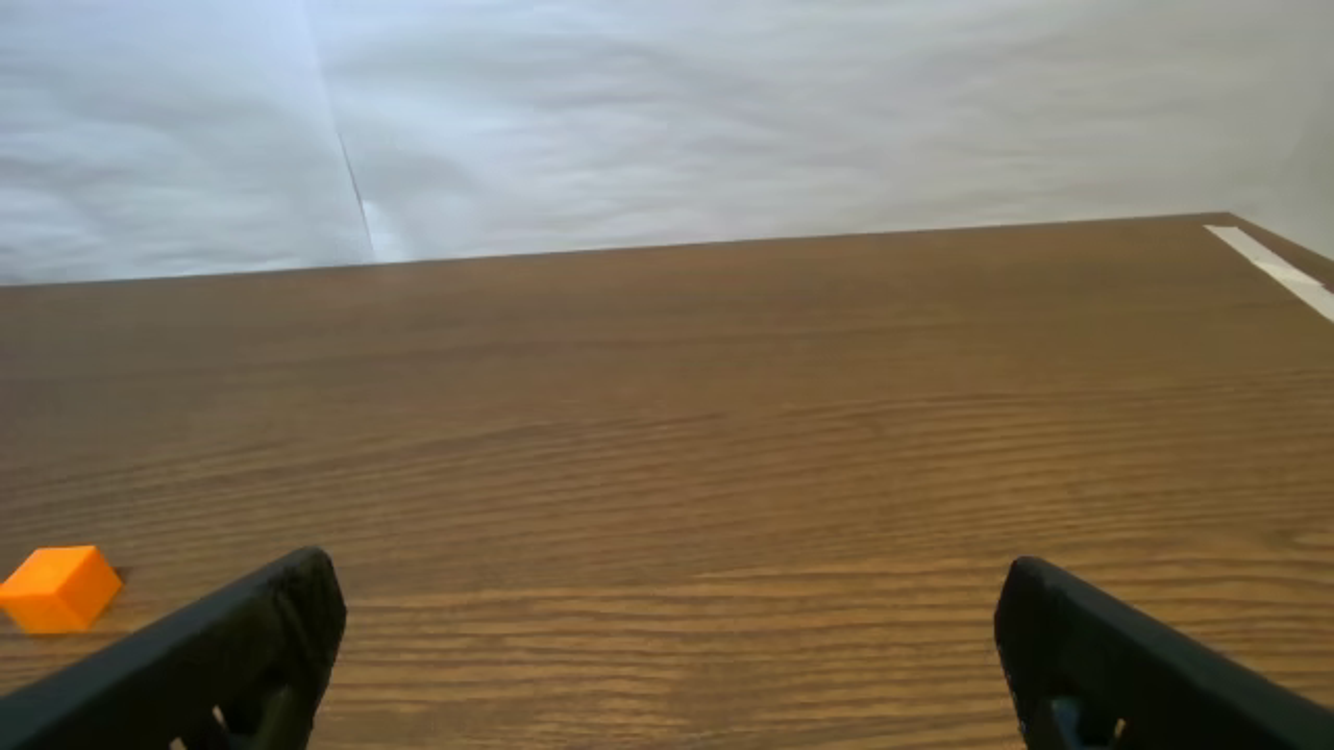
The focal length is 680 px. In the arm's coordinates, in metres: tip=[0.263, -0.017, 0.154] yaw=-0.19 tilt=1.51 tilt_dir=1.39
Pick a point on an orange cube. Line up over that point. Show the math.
Orange cube: pixel (57, 592)
Where the gripper would land: below the image
Gap right in the image ≈ -0.268 m
Gap up in the image ≈ 0.125 m
Image right, in the arm's axes = (cos(yaw), sin(yaw)) = (cos(-0.19), sin(-0.19)) = (0.982, -0.189)
Image up, in the arm's axes = (-sin(yaw), cos(yaw)) = (0.189, 0.982)
Move = gap right × image right + gap up × image up = -0.268 × (0.982, -0.189) + 0.125 × (0.189, 0.982) = (-0.240, 0.173) m
Target = tip + move = (0.263, -0.017) + (-0.240, 0.173) = (0.023, 0.156) m
Length of the move = √((-0.240)² + 0.173²) = 0.296 m
Lined up to begin with (within 0.02 m)? 0.296 ≥ 0.02, so no
